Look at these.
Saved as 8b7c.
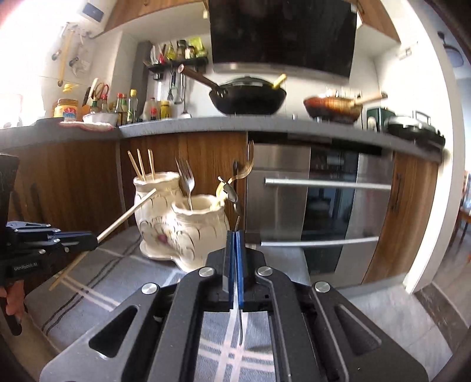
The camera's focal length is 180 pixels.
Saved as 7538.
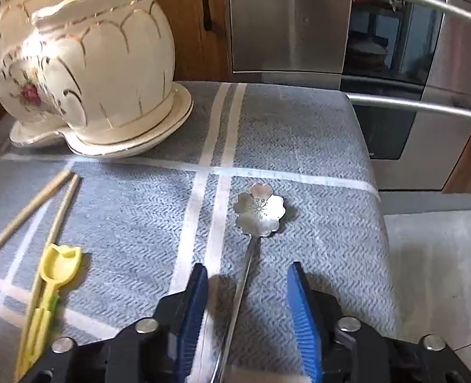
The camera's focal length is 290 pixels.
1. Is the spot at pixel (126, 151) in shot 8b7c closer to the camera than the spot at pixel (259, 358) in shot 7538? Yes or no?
No
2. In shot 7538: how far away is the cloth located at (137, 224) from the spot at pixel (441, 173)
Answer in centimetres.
About 77.7 cm
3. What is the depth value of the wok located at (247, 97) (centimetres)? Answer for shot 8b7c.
About 64.8 cm
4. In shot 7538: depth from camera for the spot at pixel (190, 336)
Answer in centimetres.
About 8.2 cm
